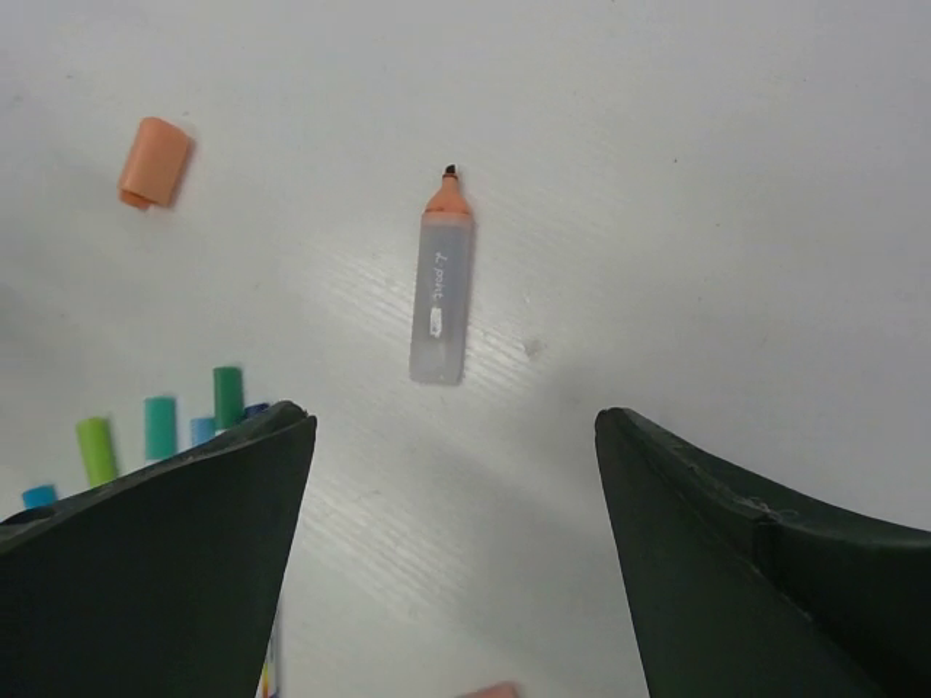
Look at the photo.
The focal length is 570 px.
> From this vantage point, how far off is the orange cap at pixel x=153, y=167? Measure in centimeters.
28.2 cm.
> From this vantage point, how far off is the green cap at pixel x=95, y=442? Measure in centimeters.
28.1 cm.
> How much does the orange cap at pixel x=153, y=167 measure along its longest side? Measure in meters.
0.046 m.
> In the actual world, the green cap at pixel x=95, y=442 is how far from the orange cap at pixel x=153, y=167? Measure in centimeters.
14.0 cm.
